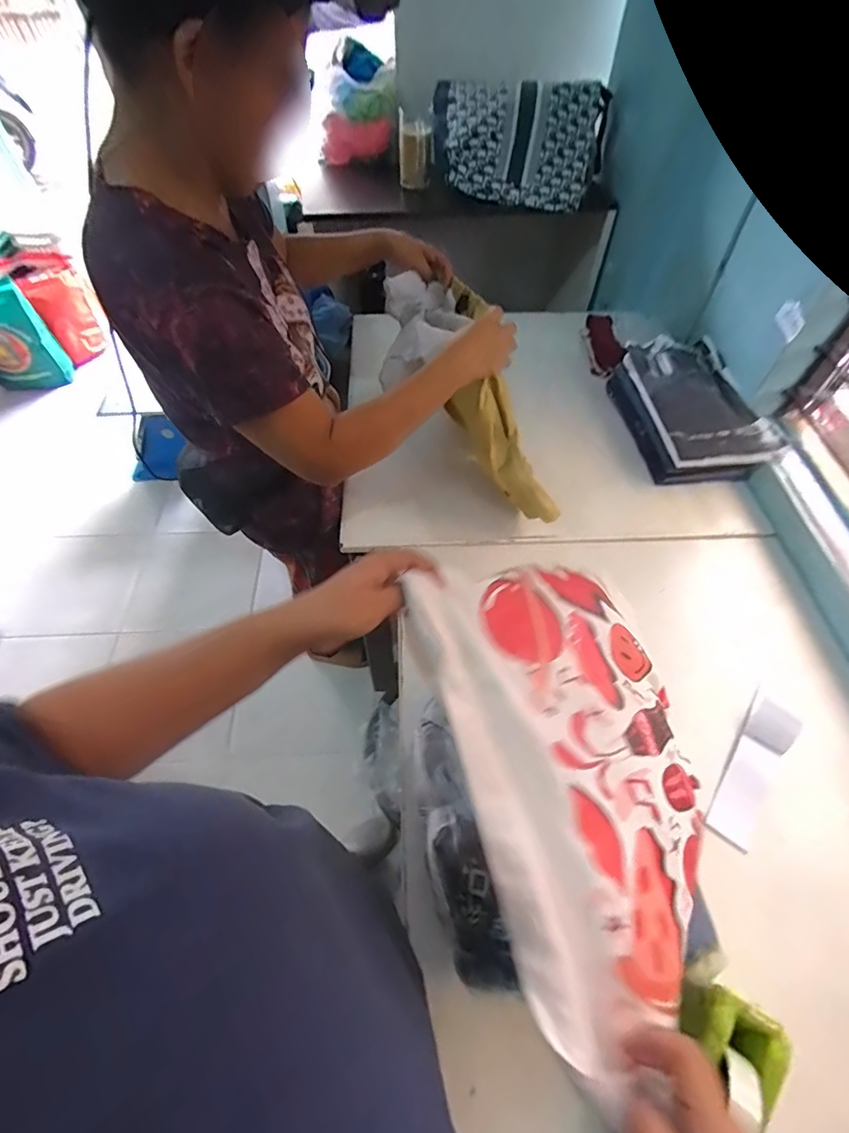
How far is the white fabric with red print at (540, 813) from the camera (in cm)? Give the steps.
Edges: (498, 572), (669, 1105)
True span ≈ 50.7 cm
Span in the image = √((669 - 498)² + (1105 - 572)²) = 560 px
Focal length ≈ 490 px
Depth = focal length · true span / span in the image = 490 · 50.7 / 560 = 44.4 cm
